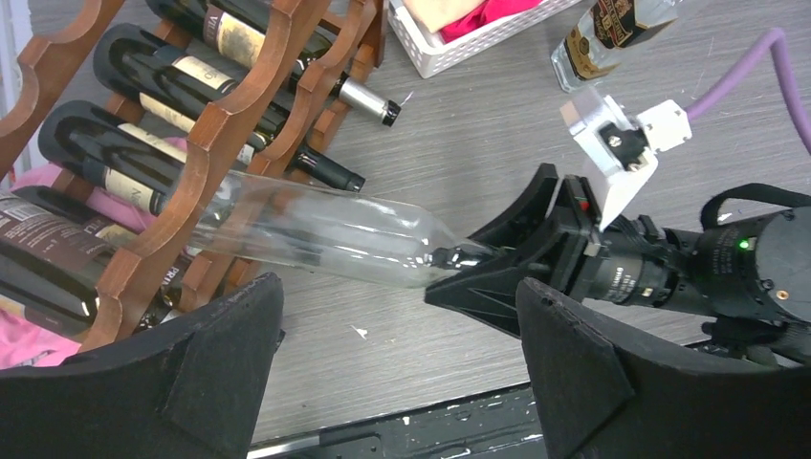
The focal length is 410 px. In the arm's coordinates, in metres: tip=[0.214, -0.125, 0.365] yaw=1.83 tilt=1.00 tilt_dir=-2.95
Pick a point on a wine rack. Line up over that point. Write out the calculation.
Wine rack: pixel (54, 53)
Spot straight below the gripper: (378, 283)
Gap right in the image ≈ -0.271 m
Gap up in the image ≈ 0.193 m
Image right, in the arm's axes = (cos(yaw), sin(yaw)) = (cos(1.83), sin(1.83)) = (-0.256, 0.967)
Image up, in the arm's axes = (-sin(yaw), cos(yaw)) = (-0.967, -0.256)
Move = gap right · image right + gap up · image up = -0.271 · (-0.256, 0.967) + 0.193 · (-0.967, -0.256) = (-0.117, -0.311) m
Target = tip + move = (0.214, -0.125) + (-0.117, -0.311) = (0.097, -0.436) m
Length of the move = √((-0.117)² + (-0.311)²) = 0.332 m
Lined up before the move (within 0.02 m)? 0.332 ≥ 0.02, so no
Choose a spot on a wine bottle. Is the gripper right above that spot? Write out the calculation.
Wine bottle: pixel (54, 257)
Spot straight below the gripper: (378, 283)
Gap right in the image ≈ -0.232 m
Gap up in the image ≈ 0.019 m
Image right, in the arm's axes = (cos(yaw), sin(yaw)) = (cos(1.83), sin(1.83)) = (-0.256, 0.967)
Image up, in the arm's axes = (-sin(yaw), cos(yaw)) = (-0.967, -0.256)
Move = gap right · image right + gap up · image up = -0.232 · (-0.256, 0.967) + 0.019 · (-0.967, -0.256) = (0.041, -0.229) m
Target = tip + move = (0.214, -0.125) + (0.041, -0.229) = (0.255, -0.354) m
Length of the move = √(0.041² + (-0.229)²) = 0.233 m
Lined up (within 0.02 m)? 0.233 ≥ 0.02, so no
